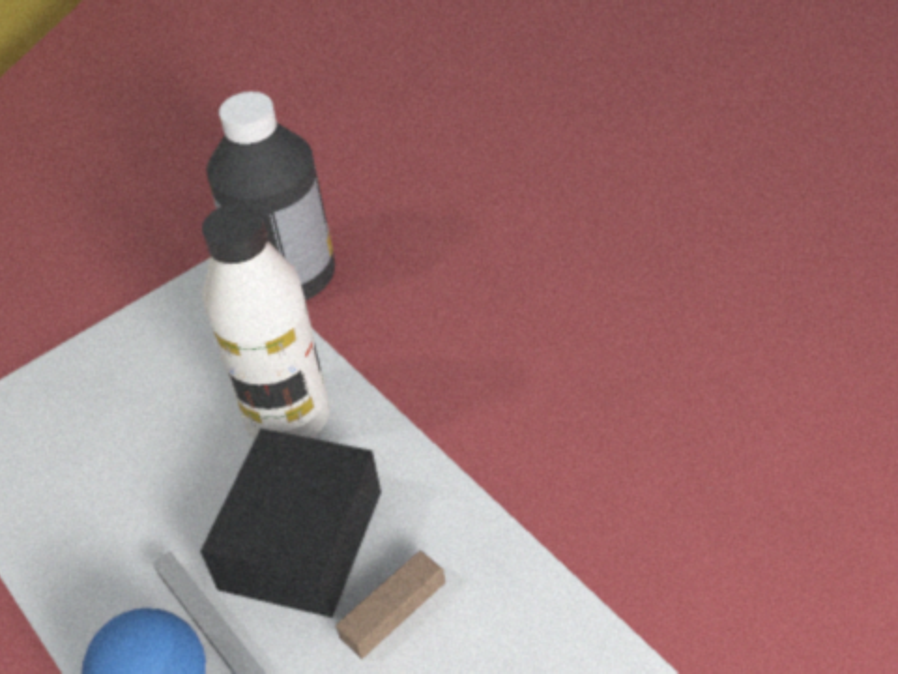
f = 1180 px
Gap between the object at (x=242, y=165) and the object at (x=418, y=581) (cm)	21
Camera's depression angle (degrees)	48
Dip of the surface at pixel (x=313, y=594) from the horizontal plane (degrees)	90
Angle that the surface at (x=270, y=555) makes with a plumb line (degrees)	89
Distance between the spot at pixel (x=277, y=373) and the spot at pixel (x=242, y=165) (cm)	13
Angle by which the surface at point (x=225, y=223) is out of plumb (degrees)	90
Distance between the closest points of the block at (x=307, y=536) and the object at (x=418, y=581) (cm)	1
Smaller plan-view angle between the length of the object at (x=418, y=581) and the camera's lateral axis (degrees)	45
